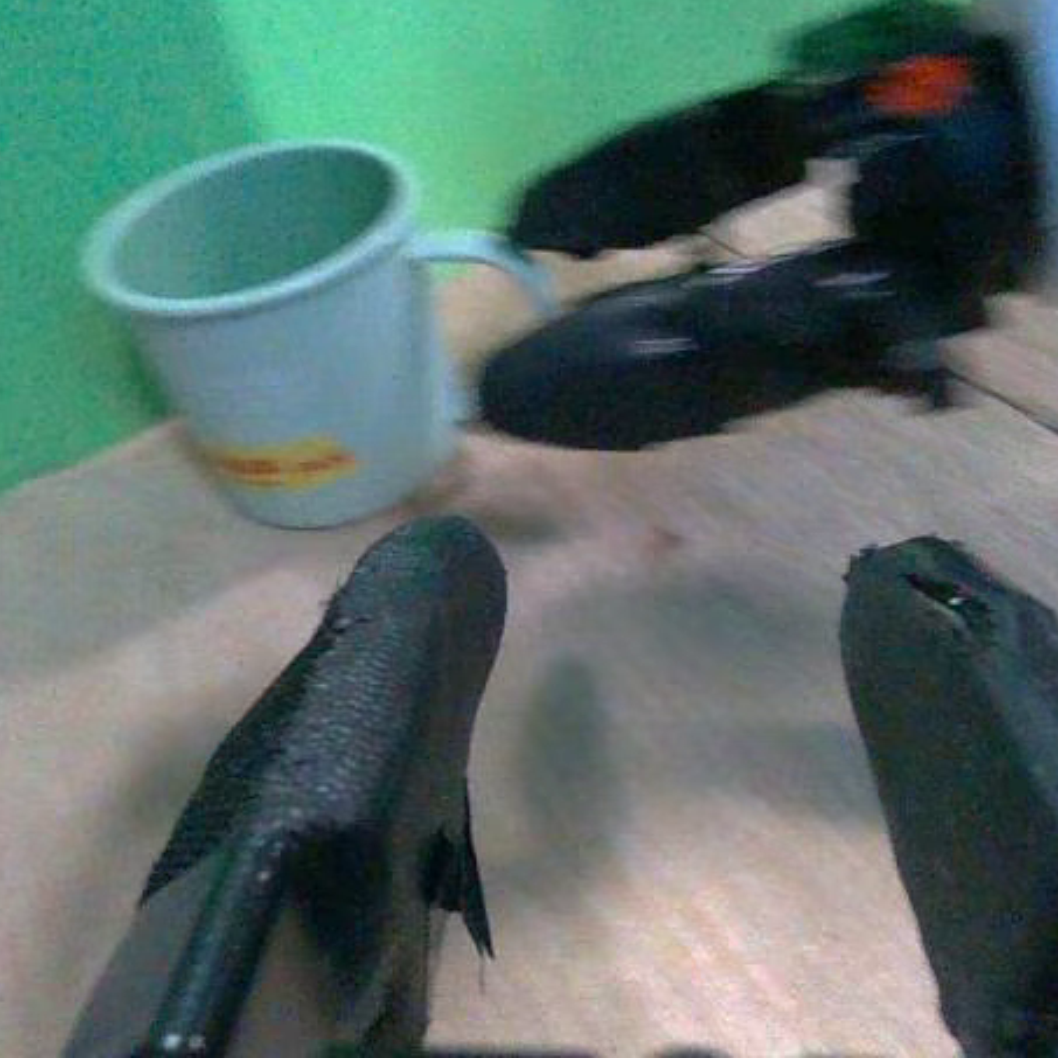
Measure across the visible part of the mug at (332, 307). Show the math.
Physical size ~ 10.3 cm
Edges: (229, 152), (438, 465)
Size in pixels = sqrt((438 - 229)**2 + (465 - 152)**2) = 376 px
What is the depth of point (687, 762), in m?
0.213
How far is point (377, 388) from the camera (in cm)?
23.7
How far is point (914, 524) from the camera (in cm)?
25.1
